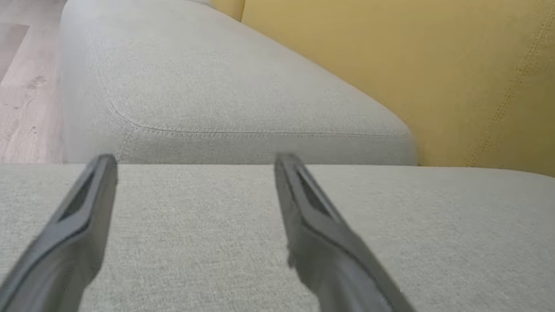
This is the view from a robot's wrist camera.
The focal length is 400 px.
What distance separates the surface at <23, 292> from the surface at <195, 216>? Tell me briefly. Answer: That's roughly 22.3 cm.
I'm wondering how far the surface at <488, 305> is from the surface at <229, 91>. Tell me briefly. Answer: Straight line: 43.1 cm.
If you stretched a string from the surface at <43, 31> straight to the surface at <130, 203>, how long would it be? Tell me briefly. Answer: Best guess: 201.3 cm.
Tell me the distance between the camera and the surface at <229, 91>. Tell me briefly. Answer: Approximately 60.8 cm.
